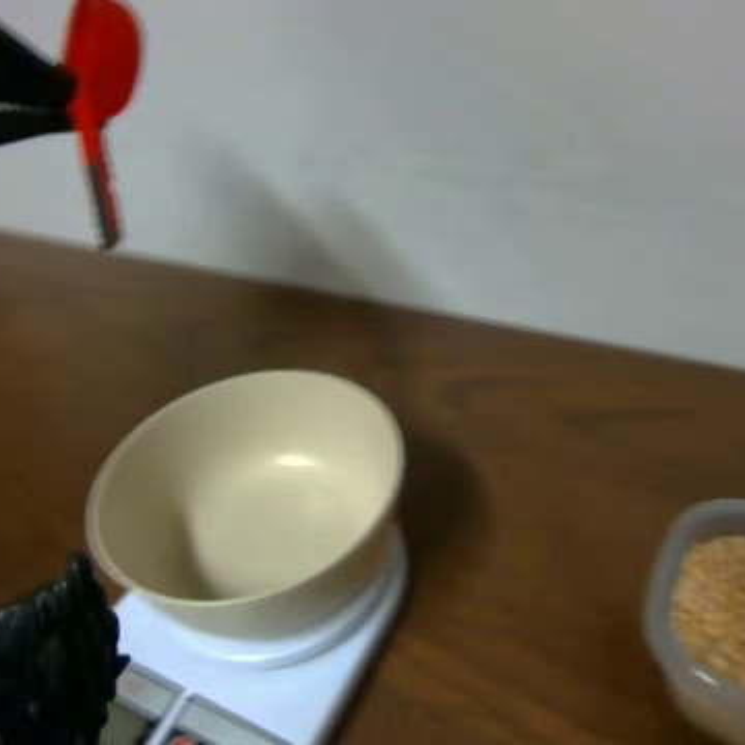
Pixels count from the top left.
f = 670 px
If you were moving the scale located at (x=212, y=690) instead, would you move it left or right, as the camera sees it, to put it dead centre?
Right
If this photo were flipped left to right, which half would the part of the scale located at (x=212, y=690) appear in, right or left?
Right
